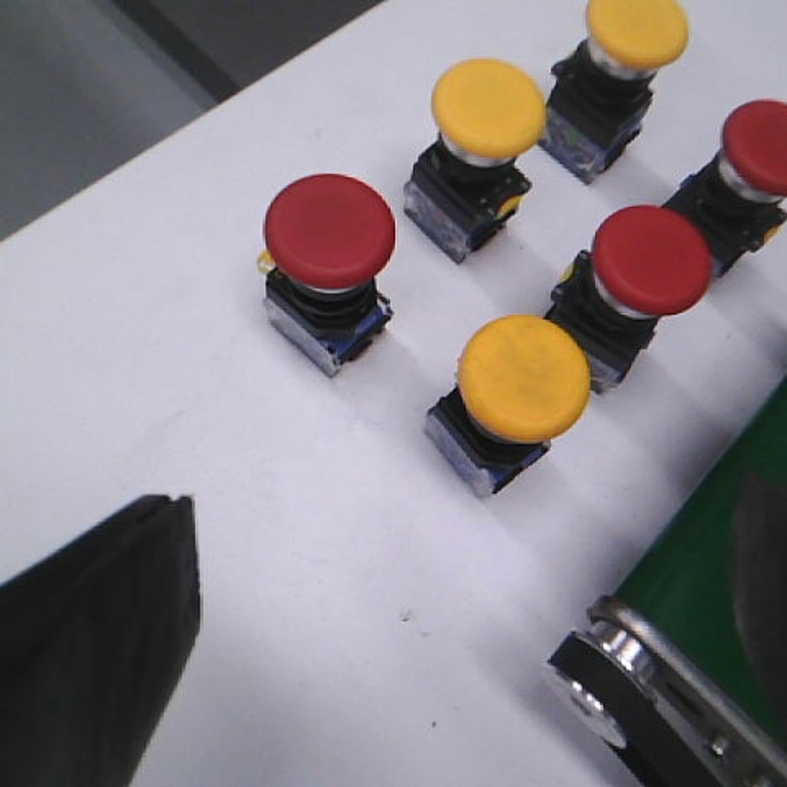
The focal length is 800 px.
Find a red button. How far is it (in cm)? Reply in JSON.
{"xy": [328, 222], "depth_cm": 23.5}
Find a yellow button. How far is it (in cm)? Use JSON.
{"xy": [522, 368], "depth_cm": 22.8}
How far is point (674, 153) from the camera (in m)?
0.360
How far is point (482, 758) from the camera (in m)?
0.257
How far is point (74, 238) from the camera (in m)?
0.299
